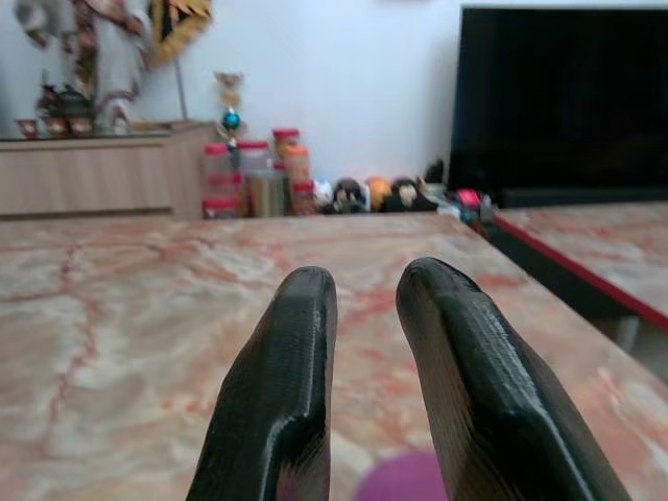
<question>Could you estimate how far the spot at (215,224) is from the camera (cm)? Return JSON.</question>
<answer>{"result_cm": 89.0}</answer>
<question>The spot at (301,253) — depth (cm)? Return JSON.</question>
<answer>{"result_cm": 72.7}</answer>
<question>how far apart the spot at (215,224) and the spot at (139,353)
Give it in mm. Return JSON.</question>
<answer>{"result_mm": 474}</answer>
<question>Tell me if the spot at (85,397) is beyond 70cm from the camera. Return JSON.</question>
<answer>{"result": false}</answer>
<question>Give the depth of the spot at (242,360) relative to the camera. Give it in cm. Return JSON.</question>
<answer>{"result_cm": 6.8}</answer>
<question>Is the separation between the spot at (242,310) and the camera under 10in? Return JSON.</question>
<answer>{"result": false}</answer>
